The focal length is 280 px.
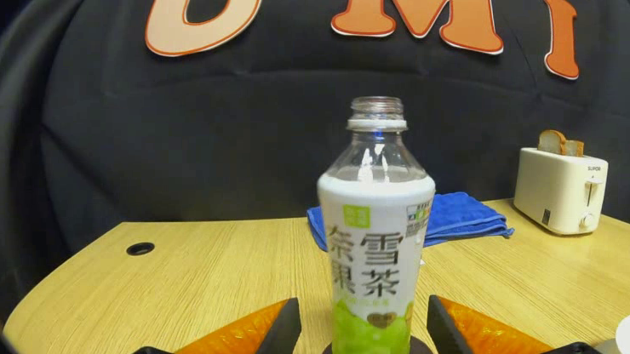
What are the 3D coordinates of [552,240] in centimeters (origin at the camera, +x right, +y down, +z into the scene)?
(38.3, 11.6, 30.6)

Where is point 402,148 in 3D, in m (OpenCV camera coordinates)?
(0.038, -0.015, 0.115)

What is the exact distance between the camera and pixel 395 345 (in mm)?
124

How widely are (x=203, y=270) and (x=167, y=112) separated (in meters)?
0.31

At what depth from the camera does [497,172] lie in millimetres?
514

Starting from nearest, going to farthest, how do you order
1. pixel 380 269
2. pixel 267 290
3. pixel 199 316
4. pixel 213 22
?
pixel 380 269 < pixel 199 316 < pixel 267 290 < pixel 213 22

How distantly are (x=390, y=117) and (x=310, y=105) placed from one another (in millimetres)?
348

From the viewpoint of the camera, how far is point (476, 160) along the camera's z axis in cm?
49.7

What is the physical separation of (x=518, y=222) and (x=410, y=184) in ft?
1.51

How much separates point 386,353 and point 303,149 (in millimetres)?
386

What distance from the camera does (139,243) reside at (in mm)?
380

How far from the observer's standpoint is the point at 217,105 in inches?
16.98

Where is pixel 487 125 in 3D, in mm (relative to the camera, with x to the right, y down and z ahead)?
(351, -127, 472)

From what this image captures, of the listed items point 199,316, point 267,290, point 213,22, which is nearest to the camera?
point 199,316

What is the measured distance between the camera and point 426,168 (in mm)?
491

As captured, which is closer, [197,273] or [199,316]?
[199,316]

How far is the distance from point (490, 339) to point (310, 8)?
526mm

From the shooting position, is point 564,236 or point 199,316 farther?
point 564,236

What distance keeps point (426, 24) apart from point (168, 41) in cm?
47.8

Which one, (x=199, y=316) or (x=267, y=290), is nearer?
(x=199, y=316)

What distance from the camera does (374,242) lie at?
105 mm

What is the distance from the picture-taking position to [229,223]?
0.48 m

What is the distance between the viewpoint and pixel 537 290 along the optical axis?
0.20 meters
